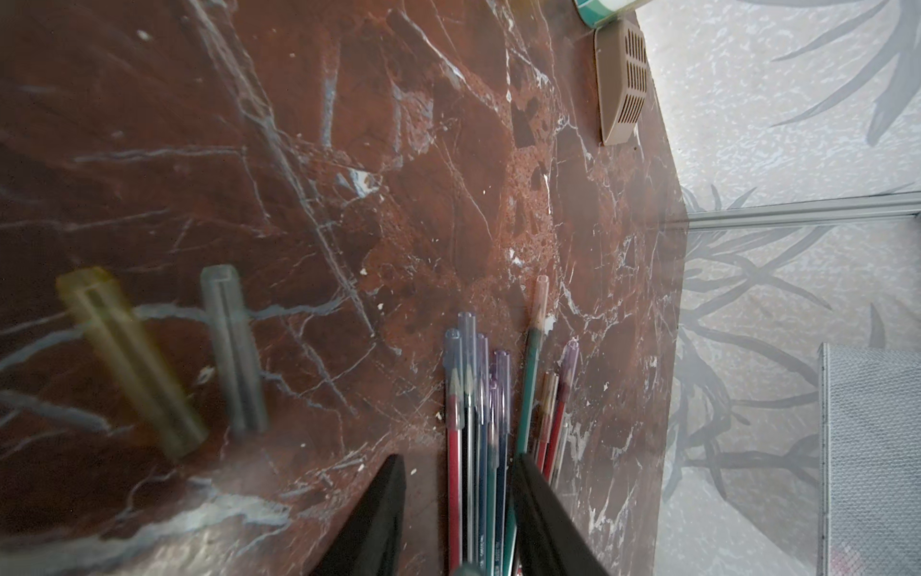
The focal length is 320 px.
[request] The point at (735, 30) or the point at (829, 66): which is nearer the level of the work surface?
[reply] the point at (735, 30)
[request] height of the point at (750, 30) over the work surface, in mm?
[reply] 98 mm
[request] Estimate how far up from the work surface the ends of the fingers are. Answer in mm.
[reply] 52 mm
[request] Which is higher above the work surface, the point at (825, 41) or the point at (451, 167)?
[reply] the point at (825, 41)
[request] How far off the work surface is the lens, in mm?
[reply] 115 mm
